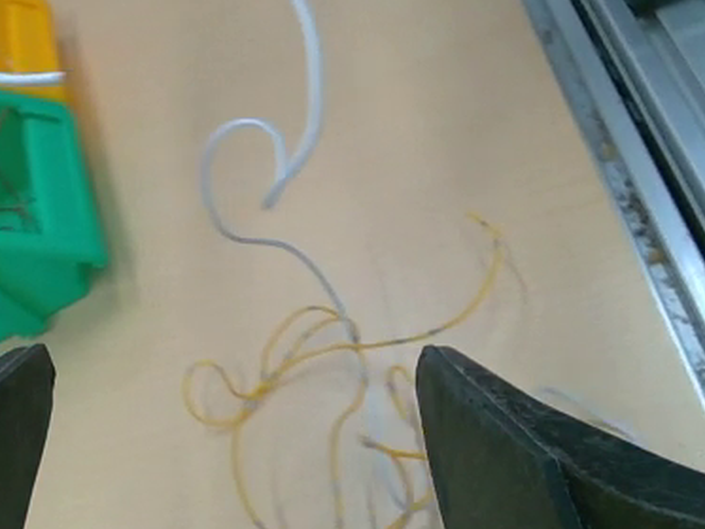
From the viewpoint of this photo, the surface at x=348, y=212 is 34.4 cm away.
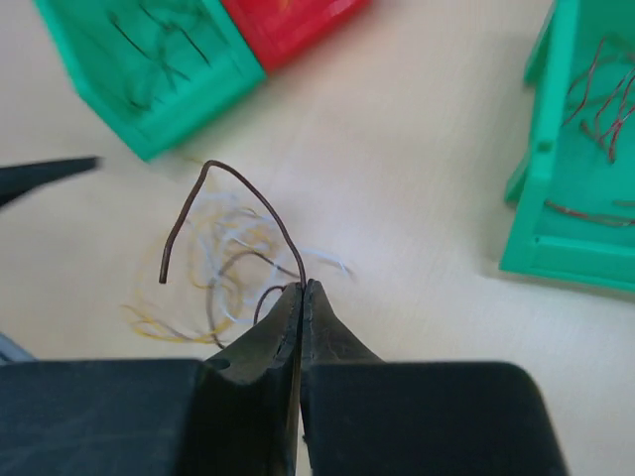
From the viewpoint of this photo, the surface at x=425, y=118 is 29.3 cm away.
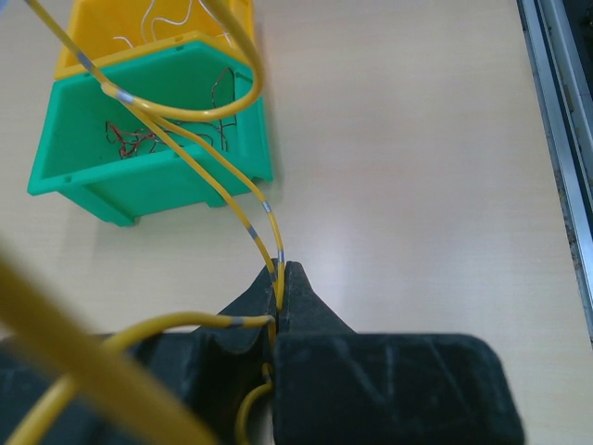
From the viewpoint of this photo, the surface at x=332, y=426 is 2.9 cm away.
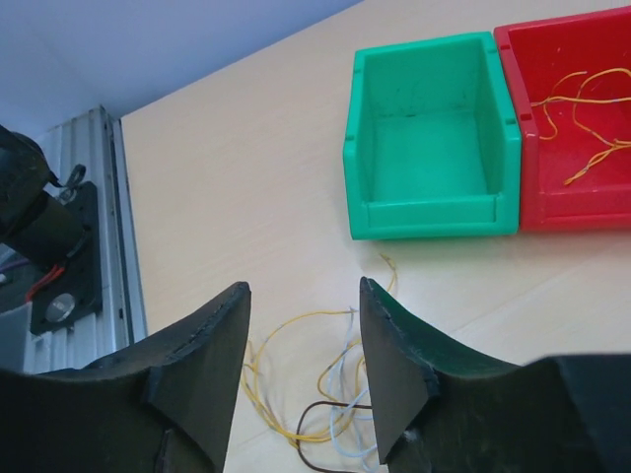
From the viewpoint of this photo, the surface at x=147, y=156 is 49.9 cm away.
